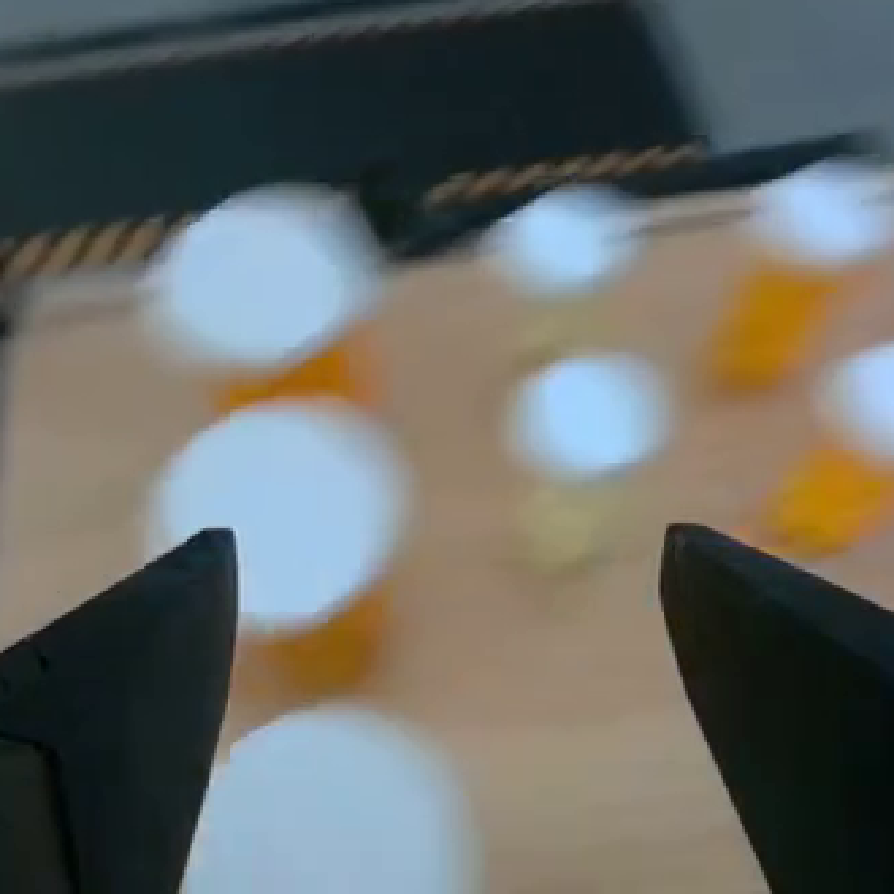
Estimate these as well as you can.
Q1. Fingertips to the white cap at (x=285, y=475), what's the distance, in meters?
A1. It measures 0.063 meters.

